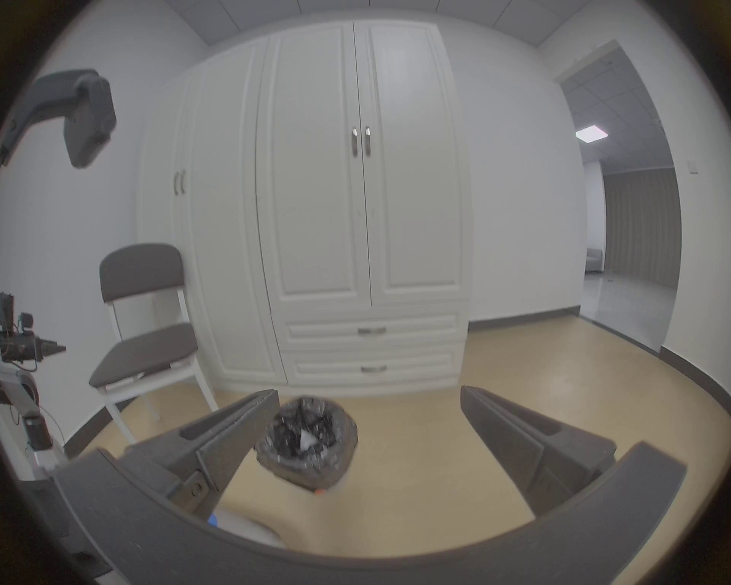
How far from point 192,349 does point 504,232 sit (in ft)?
5.698

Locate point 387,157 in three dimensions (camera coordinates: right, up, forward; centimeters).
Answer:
(7.5, 47.2, 60.4)

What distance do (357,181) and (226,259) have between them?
0.584 metres

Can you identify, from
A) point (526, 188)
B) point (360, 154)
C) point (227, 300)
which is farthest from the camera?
point (526, 188)

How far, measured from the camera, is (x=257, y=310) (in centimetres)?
73.7

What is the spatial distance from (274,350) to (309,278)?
359 mm

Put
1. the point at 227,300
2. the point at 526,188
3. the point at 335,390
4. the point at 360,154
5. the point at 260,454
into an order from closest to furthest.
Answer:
the point at 260,454, the point at 360,154, the point at 227,300, the point at 335,390, the point at 526,188

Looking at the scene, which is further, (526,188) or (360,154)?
(526,188)

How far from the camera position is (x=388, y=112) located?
0.557 m

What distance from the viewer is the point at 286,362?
0.798m

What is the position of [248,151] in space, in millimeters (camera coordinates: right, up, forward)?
(-443, 537, 581)

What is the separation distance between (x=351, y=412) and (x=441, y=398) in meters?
0.404

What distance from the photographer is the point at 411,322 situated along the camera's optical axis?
2.465ft

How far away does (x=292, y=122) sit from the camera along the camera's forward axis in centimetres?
56.0

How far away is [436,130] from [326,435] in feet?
3.537

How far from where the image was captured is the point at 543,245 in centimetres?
117.1

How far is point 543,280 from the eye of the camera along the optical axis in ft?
4.076

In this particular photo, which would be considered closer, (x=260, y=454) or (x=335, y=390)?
(x=260, y=454)

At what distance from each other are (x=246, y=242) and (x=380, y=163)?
56.6 cm

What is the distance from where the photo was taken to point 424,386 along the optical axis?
84.1cm

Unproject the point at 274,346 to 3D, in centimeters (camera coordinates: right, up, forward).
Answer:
(-38.7, -22.5, 77.8)

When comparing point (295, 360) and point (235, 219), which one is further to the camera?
point (295, 360)

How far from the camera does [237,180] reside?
0.607 m
